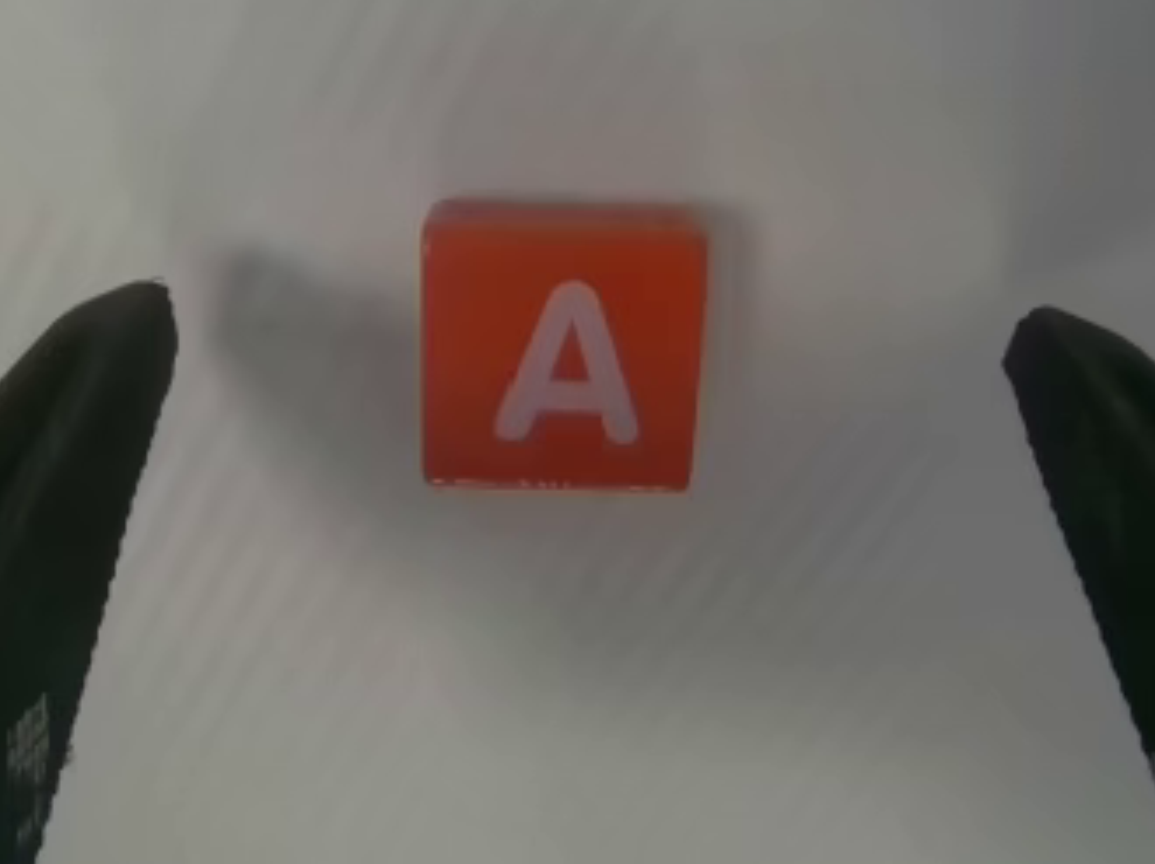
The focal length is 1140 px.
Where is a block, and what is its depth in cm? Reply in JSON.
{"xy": [568, 344], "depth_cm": 12.2}
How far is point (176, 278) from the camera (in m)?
0.136
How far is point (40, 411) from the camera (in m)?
0.101
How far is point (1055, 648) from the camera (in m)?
0.151
